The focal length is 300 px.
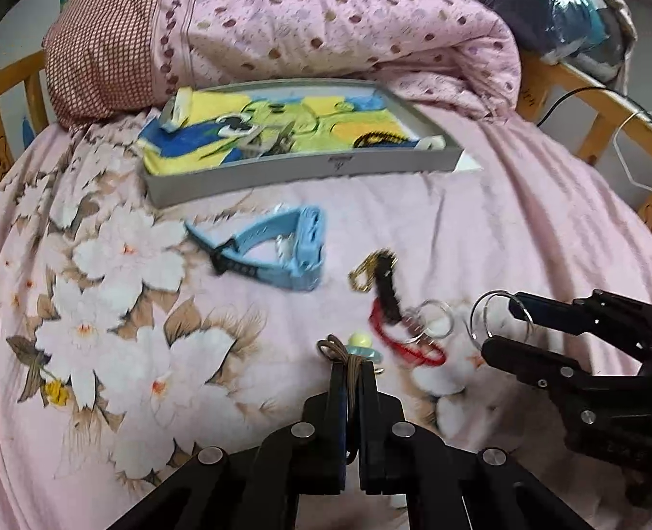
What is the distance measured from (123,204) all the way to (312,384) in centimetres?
24.1

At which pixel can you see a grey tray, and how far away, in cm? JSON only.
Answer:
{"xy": [298, 175], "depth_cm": 27.2}

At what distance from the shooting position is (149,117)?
1.244 feet

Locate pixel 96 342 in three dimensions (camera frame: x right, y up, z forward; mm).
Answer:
(-153, -45, 147)

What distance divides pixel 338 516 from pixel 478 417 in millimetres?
99

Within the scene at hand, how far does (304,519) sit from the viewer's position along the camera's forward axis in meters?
0.099

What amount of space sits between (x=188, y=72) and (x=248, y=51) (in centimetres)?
9.4

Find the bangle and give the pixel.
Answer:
(479, 315)

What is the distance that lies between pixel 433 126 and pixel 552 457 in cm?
39.7

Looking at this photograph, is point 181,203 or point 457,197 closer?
point 181,203

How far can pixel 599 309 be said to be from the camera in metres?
0.122

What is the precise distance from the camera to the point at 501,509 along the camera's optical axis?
38 mm

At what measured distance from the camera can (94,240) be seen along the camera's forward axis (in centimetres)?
20.1

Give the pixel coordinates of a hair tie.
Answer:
(346, 356)

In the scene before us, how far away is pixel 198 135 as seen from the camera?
0.333 metres

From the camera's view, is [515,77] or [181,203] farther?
[515,77]

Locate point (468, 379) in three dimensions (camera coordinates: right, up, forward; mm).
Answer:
(89, -71, 161)

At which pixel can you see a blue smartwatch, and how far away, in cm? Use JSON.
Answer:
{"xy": [298, 255], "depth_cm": 17.4}

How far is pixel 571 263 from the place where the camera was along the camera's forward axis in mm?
242

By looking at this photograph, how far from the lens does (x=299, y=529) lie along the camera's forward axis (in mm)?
96

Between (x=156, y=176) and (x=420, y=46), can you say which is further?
(x=420, y=46)
